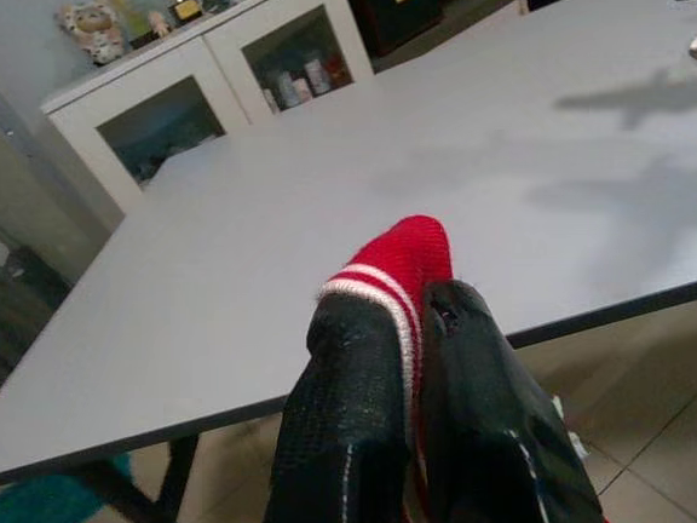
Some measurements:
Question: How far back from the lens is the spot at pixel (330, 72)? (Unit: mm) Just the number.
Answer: 1410

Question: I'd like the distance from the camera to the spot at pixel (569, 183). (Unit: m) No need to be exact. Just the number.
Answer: 0.42

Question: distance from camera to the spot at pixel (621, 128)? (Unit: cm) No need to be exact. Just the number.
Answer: 45

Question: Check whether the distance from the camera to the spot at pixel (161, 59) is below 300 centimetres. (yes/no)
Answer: Yes.

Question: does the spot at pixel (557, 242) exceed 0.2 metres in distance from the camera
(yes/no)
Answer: Yes.

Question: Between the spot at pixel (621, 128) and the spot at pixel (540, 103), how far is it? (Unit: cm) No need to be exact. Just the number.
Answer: 13

